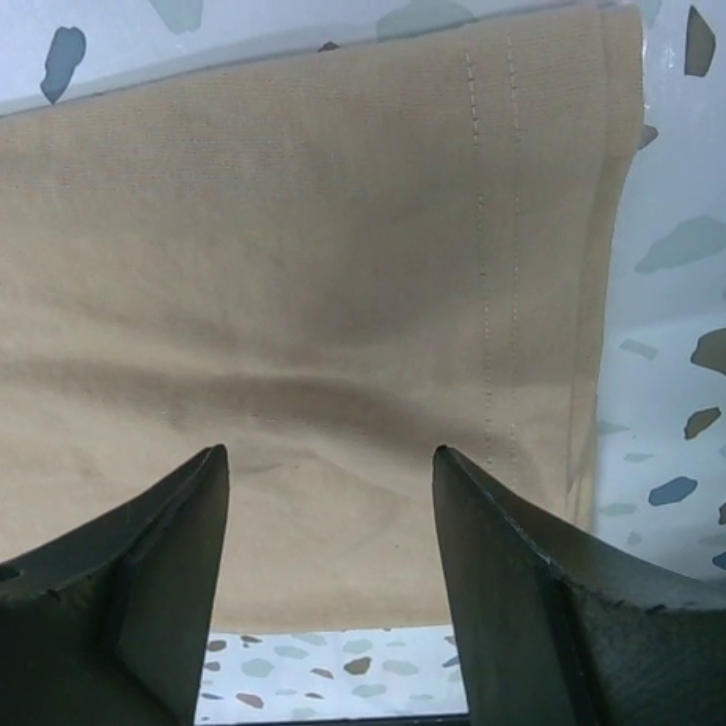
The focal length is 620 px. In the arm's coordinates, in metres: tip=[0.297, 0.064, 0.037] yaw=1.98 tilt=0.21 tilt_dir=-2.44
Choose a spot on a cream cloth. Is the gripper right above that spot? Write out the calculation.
Cream cloth: pixel (327, 266)
Where the gripper would land: (337, 378)
Error right in the image: about -0.003 m
Error up in the image: about 0.036 m
Image right, in the arm's axes = (cos(yaw), sin(yaw)) = (cos(1.98), sin(1.98)) = (-0.398, 0.917)
Image up, in the arm's axes = (-sin(yaw), cos(yaw)) = (-0.917, -0.398)
Move = error right * image right + error up * image up = -0.003 * (-0.398, 0.917) + 0.036 * (-0.917, -0.398) = (-0.032, -0.017) m
Target = tip + move = (0.297, 0.064) + (-0.032, -0.017) = (0.265, 0.047) m
Distance to move = sqrt((-0.032)^2 + (-0.017)^2) = 0.036 m
Lined up (within 0.02 m)? 0.036 >= 0.02, so no
